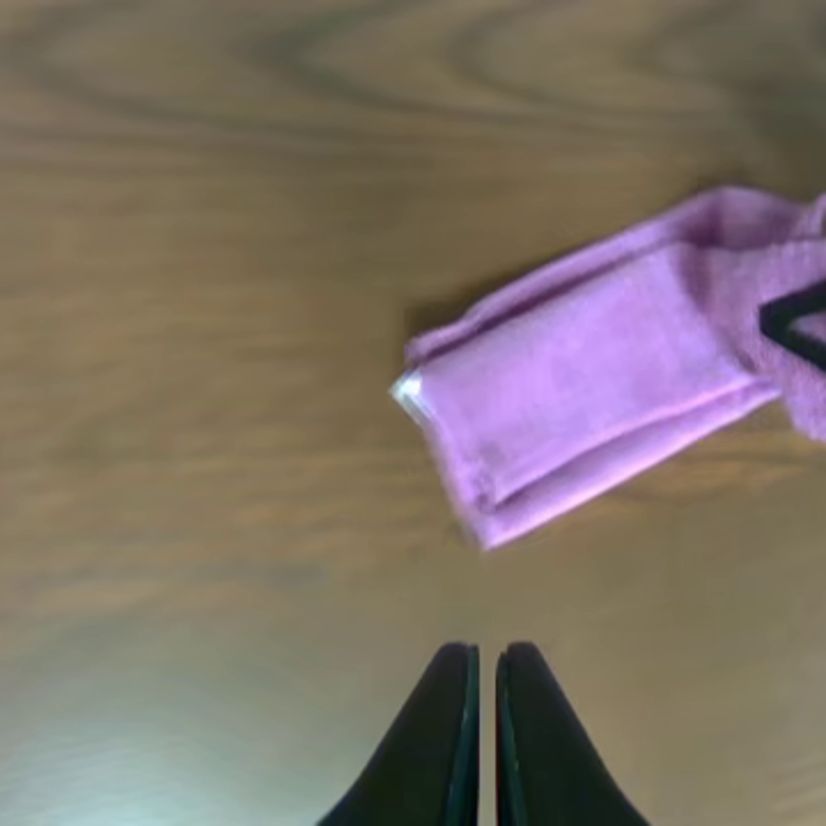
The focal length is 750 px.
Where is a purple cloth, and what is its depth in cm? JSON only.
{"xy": [606, 359], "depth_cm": 37.4}
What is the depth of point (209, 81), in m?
0.35
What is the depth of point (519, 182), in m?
0.39
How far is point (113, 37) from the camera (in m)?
0.34
